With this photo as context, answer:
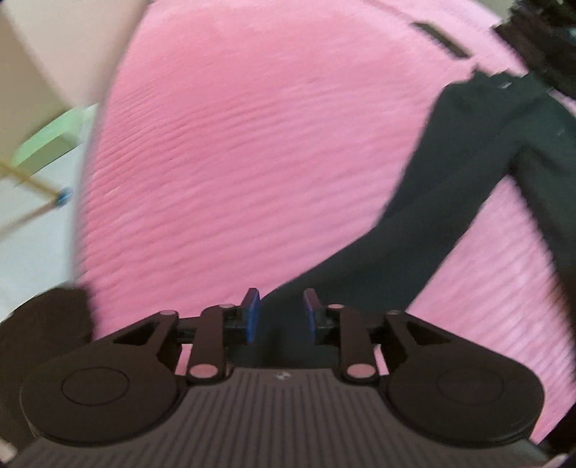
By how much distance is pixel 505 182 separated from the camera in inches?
10.69

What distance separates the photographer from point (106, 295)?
26.1 centimetres

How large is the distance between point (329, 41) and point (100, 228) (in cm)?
48.9

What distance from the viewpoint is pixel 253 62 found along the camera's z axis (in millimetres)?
383

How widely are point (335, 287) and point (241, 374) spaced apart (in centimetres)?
17.4

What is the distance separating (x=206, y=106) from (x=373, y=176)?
256mm

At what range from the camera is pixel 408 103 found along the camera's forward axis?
1.074ft

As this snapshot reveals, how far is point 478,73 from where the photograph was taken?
0.354m

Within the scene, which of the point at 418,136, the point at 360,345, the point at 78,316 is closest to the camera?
the point at 360,345

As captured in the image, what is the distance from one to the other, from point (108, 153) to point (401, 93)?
46.3cm

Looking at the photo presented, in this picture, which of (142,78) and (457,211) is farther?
(142,78)

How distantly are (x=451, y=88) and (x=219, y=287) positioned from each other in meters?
0.457

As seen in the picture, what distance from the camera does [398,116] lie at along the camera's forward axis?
32.0cm

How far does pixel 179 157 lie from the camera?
31.9cm

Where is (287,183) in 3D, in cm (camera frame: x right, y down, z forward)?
(0.1, -5.6, 29.3)

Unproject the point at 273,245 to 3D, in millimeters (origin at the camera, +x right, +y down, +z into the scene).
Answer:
(-14, 11, 269)

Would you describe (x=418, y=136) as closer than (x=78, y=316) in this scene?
No

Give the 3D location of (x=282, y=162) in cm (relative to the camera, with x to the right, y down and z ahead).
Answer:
(-0.5, -8.3, 30.4)

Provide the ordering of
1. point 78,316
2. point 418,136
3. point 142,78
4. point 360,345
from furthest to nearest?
point 142,78 > point 418,136 > point 78,316 > point 360,345

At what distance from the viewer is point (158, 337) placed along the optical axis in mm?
75

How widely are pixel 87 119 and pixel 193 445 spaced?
567 mm

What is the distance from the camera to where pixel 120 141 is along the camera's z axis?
34.4 centimetres

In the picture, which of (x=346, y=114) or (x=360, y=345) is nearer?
(x=360, y=345)
